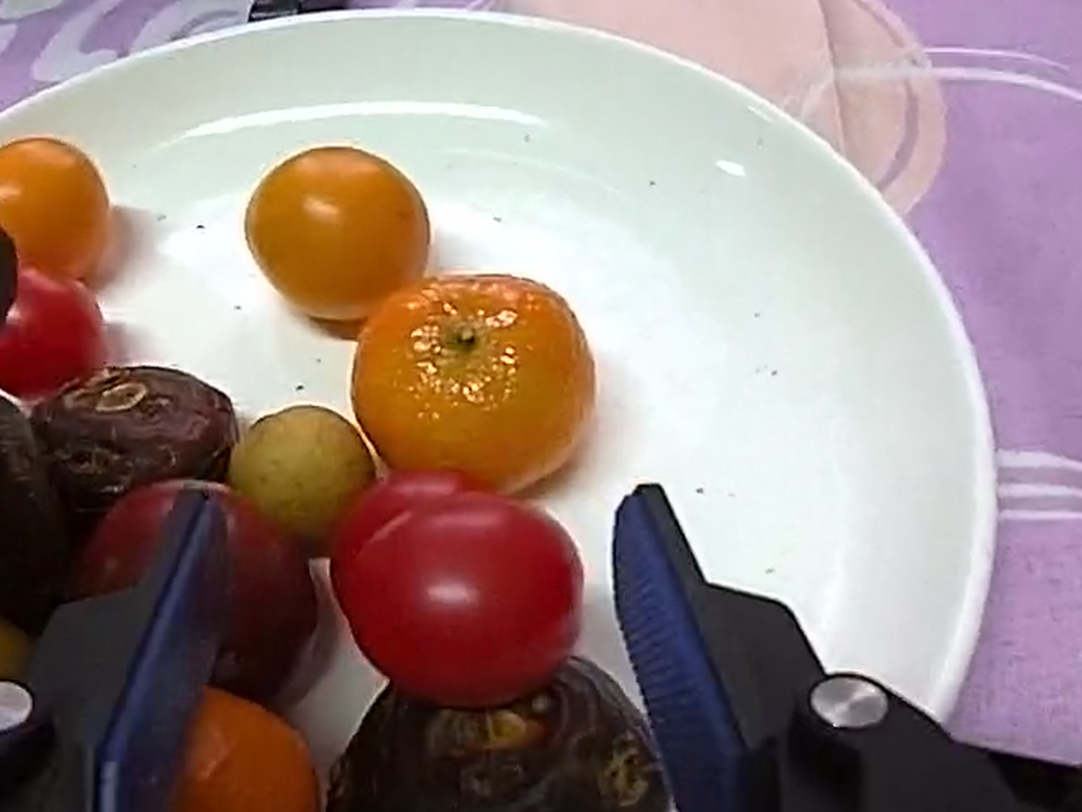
Could you tell me the width of the small red tomato @ (462,596)?
3.1 cm.
Find the depth of the white plate.
(A) 18.9 cm
(B) 29.7 cm
(C) 46.5 cm
A
how far is it the white plate @ (781,346) to the small red tomato @ (462,596)
(A) 9.9 cm
(B) 19.4 cm
A
